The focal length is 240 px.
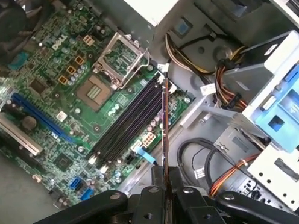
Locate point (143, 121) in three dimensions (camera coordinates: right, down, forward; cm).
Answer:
(-0.8, 1.4, 34.5)

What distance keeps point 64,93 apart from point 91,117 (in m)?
0.052

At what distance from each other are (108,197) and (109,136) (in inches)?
9.47

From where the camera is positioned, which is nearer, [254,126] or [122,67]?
[254,126]

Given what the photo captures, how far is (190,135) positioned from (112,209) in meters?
0.280

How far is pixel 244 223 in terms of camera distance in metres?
0.101

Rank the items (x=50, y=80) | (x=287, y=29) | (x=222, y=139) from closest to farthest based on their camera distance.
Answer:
(x=287, y=29)
(x=222, y=139)
(x=50, y=80)

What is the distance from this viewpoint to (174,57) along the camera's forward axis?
0.343 metres

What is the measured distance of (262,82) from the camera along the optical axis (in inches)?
9.48

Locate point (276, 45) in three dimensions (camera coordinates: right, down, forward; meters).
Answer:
(0.115, -0.060, 0.213)

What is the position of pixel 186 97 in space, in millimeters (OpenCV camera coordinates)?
(54, -21, 351)

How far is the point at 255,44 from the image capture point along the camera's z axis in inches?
12.06

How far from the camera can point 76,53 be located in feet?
1.118

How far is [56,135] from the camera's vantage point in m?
0.350

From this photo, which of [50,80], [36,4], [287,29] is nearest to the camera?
[287,29]

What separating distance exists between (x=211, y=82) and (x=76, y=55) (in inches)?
7.93

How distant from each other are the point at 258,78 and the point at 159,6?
12.3 cm

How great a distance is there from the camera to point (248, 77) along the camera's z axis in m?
0.258

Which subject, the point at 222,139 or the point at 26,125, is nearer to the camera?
the point at 222,139

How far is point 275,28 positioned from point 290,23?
0.031 meters

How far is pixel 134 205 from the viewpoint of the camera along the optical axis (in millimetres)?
114

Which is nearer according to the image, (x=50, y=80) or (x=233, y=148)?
(x=233, y=148)

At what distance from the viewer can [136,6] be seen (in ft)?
0.659
